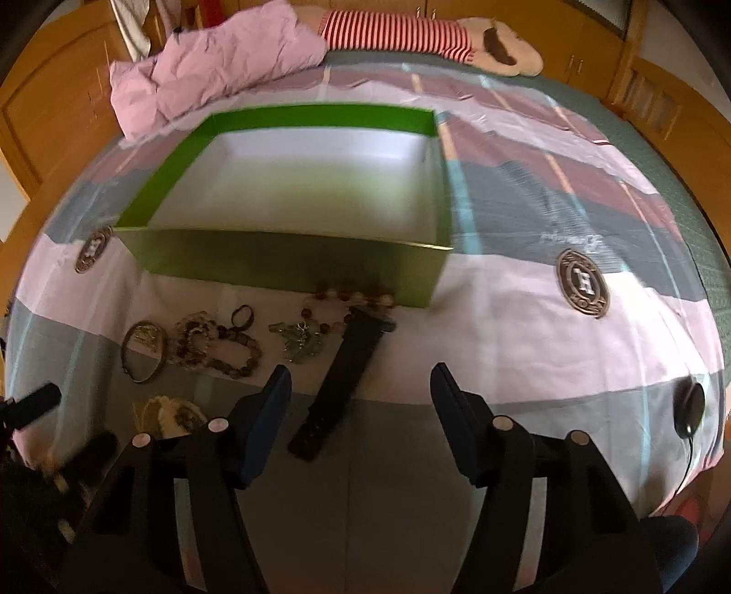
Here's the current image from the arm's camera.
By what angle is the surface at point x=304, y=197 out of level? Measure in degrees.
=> 0
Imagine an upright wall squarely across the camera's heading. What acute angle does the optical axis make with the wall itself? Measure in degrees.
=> 29
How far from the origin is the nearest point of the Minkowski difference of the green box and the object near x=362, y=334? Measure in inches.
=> 0.6
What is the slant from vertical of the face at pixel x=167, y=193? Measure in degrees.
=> 2
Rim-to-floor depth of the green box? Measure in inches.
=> 2.8
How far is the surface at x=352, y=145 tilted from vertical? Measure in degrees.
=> 11
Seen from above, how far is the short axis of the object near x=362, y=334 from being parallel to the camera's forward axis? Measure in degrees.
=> 60
